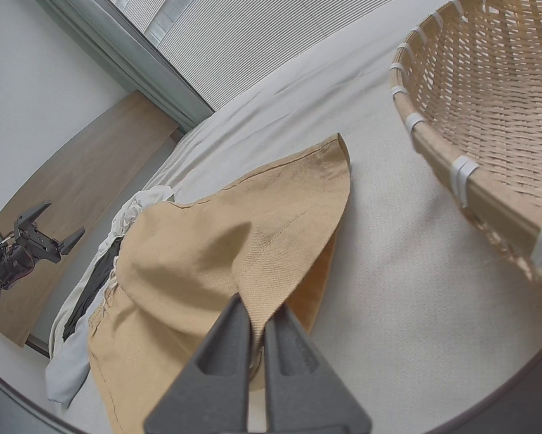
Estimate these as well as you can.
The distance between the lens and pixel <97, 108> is 927 millimeters.
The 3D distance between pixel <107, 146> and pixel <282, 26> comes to 1121 millimeters.
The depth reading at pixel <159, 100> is 1113 millimeters.
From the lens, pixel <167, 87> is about 1039 millimeters away.
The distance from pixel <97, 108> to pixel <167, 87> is 459 millimeters.
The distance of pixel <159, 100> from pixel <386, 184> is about 1431 millimeters.
